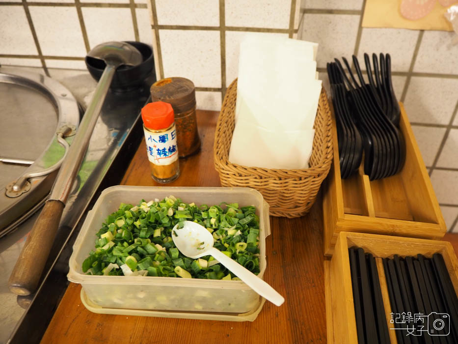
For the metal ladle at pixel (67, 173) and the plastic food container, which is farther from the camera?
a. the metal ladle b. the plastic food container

a. the metal ladle

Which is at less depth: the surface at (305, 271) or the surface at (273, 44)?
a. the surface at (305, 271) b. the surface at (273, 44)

a. the surface at (305, 271)

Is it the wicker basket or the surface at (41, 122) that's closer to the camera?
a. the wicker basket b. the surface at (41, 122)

a. the wicker basket

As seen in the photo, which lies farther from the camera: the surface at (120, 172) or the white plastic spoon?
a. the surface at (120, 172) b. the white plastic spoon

a. the surface at (120, 172)

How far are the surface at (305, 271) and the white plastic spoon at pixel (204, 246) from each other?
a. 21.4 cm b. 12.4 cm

b. 12.4 cm

